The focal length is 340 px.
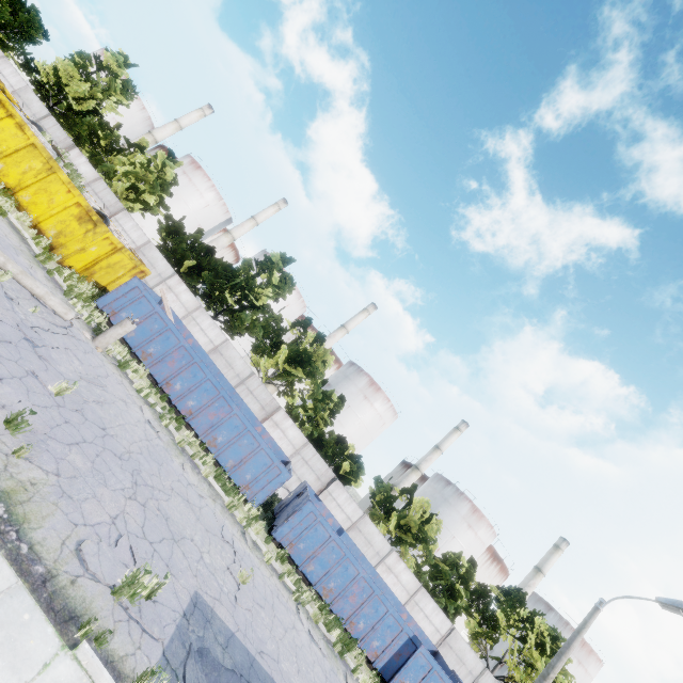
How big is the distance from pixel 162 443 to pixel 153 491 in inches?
120

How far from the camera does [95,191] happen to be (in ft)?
77.2

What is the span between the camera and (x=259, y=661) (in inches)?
309

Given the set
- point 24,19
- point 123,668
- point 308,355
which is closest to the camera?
point 123,668

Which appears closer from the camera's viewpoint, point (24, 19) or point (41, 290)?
point (41, 290)

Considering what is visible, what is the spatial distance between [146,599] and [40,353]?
6.48 metres

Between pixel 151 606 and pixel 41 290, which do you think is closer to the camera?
pixel 151 606

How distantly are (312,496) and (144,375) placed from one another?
1105 cm

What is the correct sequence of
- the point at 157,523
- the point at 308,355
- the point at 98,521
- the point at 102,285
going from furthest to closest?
1. the point at 308,355
2. the point at 102,285
3. the point at 157,523
4. the point at 98,521

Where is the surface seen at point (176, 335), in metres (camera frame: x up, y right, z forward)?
(0.27, -7.58, 15.70)

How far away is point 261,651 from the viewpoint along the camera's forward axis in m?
8.20

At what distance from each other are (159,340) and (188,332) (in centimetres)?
448

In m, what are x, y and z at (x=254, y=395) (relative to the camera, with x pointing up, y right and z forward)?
(-3.53, -5.70, 22.38)

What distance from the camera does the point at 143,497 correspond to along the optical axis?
27.2ft

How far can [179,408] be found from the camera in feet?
49.8

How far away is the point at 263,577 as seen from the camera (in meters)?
11.3

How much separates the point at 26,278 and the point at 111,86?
26.6 metres

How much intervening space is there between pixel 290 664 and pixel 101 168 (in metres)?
31.3

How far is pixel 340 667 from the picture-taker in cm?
1181

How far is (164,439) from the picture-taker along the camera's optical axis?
12.0m

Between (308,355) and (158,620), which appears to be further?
(308,355)

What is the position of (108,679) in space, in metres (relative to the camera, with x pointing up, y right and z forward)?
(-4.32, -2.98, 4.36)

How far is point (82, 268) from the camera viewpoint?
16.6m
